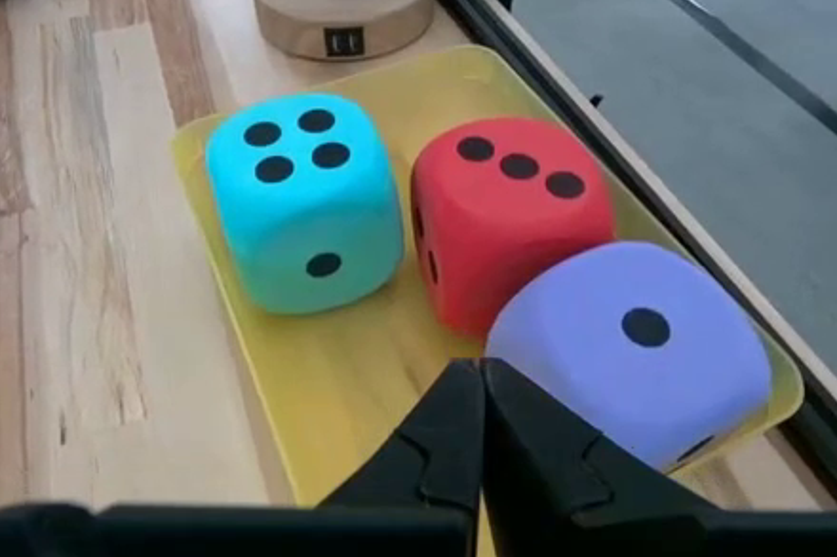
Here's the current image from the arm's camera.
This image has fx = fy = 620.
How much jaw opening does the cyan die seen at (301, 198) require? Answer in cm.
8.2
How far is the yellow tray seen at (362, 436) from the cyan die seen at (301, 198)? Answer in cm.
11.1
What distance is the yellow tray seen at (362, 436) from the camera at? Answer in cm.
28.3
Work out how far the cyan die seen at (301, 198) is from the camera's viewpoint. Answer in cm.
26.3
